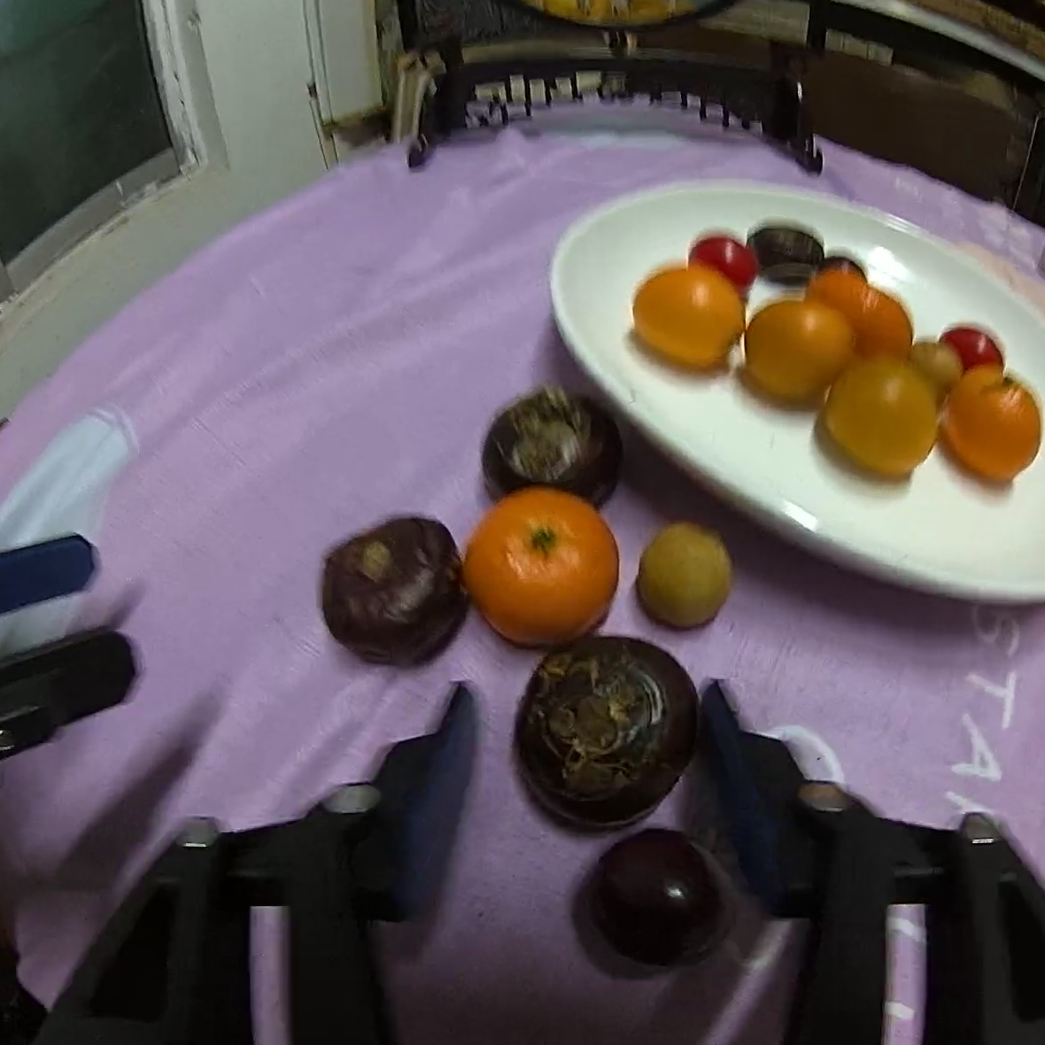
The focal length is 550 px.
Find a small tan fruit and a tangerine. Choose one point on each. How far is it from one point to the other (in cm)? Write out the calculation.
Small tan fruit: pixel (683, 572), depth ≈ 12.9 cm
Tangerine: pixel (543, 562), depth ≈ 12.0 cm
Offset across the image ≈ 3.3 cm
Depth offset = 12.9 - 12.0 = 0.9 cm
Distance = √(offset across the image² + depth offset²) = √(3.3² + 0.9²) = 3.4 cm
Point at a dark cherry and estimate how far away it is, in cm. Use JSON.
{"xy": [660, 894], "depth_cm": 8.7}
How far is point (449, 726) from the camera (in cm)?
10.3
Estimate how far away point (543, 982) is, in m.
0.091
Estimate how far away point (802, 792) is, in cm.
7.9
